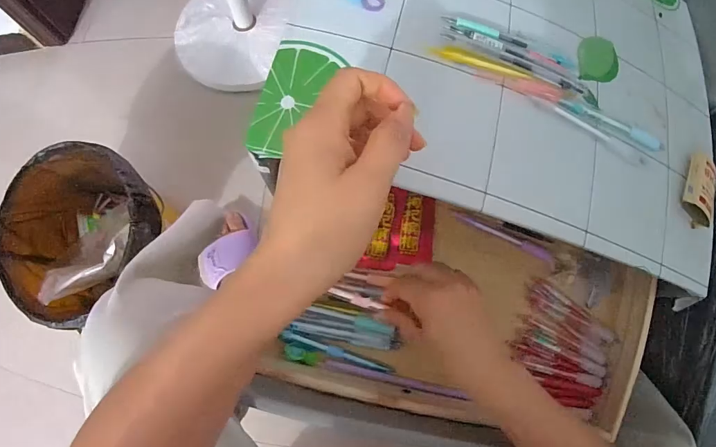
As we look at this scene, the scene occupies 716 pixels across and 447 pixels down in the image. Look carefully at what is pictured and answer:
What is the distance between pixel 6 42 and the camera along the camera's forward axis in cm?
74.2

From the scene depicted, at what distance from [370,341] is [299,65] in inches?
10.55

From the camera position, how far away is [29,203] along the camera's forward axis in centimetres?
50.6

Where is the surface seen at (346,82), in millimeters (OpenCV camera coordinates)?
(-5, -76, 221)

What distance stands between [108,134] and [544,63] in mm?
824

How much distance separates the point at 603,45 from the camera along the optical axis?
0.364 metres

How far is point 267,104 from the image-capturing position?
31.8 cm

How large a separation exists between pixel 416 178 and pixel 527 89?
0.134m

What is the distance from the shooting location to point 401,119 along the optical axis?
22.7 centimetres

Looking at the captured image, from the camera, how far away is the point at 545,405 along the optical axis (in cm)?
29.7

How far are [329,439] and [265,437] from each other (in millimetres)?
241

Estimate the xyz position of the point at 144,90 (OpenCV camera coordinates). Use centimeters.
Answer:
(-44.3, -29.3, 79.3)

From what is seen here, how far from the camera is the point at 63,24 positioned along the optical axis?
762 mm

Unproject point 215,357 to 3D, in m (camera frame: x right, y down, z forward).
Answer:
(-0.071, 0.068, 0.200)

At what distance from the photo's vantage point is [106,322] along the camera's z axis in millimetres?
266

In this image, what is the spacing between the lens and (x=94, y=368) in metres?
0.252
